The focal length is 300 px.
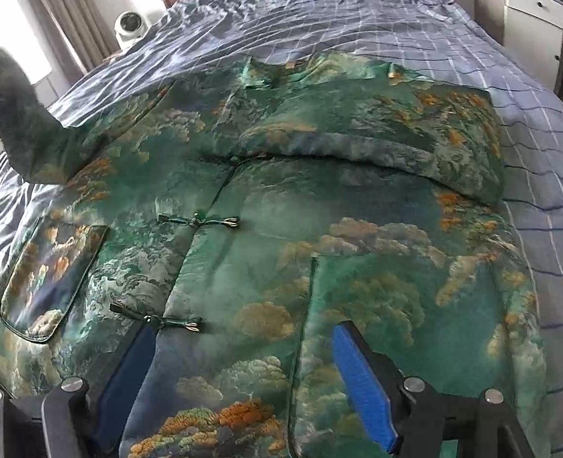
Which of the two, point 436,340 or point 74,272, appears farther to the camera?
point 74,272

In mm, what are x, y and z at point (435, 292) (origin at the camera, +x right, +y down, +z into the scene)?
(101, 39, 173)

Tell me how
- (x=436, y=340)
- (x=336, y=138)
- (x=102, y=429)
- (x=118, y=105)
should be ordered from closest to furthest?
(x=102, y=429), (x=436, y=340), (x=336, y=138), (x=118, y=105)

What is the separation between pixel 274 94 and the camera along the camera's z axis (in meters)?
0.372

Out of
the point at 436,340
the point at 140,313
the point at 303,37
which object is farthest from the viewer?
the point at 303,37

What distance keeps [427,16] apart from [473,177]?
3.314ft

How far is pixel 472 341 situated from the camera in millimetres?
146

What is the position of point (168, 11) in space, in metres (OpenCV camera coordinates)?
(-0.594, -1.264, 1.303)

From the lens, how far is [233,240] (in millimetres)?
228

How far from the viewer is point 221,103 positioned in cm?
41.4

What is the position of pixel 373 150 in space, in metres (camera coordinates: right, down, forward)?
(0.086, -0.072, 0.262)

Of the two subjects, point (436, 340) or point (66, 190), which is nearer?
point (436, 340)

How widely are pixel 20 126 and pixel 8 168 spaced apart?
48.7 centimetres

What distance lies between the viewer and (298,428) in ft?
0.449

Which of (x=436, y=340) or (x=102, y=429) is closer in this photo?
(x=102, y=429)

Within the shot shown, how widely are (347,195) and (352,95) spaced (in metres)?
0.159

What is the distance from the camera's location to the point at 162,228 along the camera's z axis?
0.251 m

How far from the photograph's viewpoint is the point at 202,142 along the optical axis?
342mm

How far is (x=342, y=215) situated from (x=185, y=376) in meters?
0.160

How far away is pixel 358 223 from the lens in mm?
221

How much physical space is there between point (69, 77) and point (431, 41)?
264.3cm

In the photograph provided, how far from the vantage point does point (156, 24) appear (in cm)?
123.7

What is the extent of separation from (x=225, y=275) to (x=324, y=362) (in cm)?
9.2
